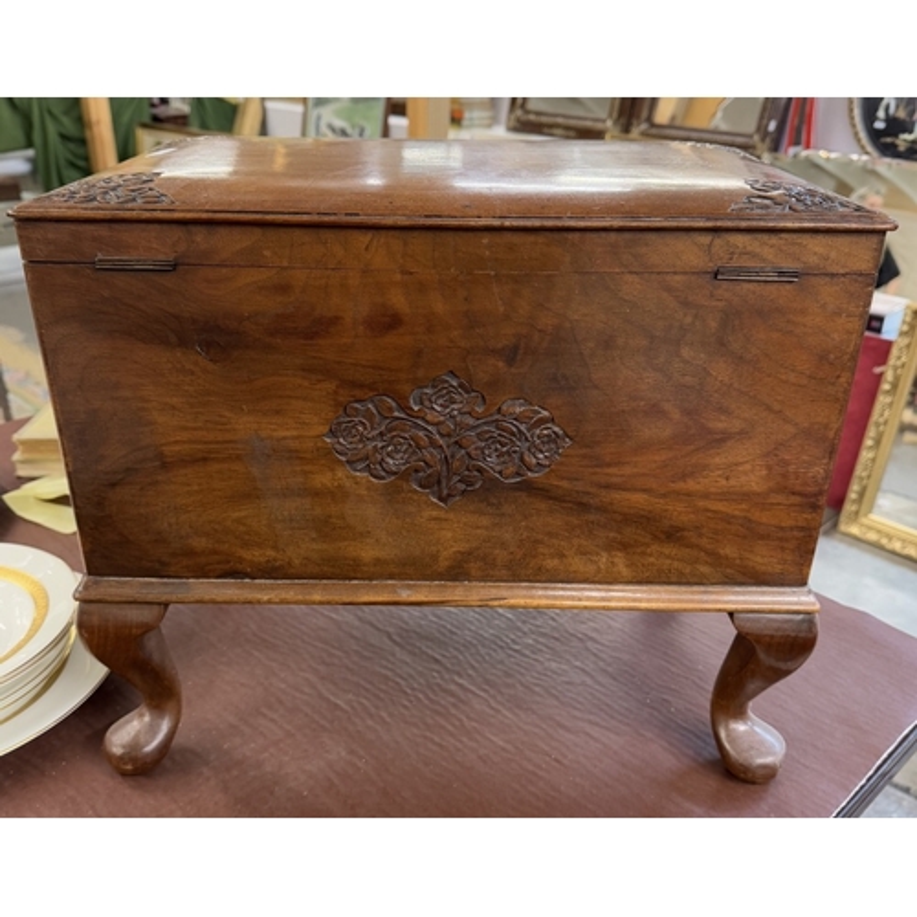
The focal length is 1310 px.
Q: I need to know which is larger in reality, the carved leg foot at (x=749, y=681) or the wooden box. Format: JSON
A: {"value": "wooden box"}
Q: The carved leg foot at (x=749, y=681) — depth (cm)? Format: JSON
A: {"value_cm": 78.0}
Q: Sanity check: how long is the box lid at (x=453, y=187) really (cm)? Format: JSON
A: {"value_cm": 46.5}
Q: how far is it the carved leg foot at (x=749, y=681) to the wooden box at (x=446, y=387)
Give it in cm. Format: JSON
A: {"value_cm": 25.8}
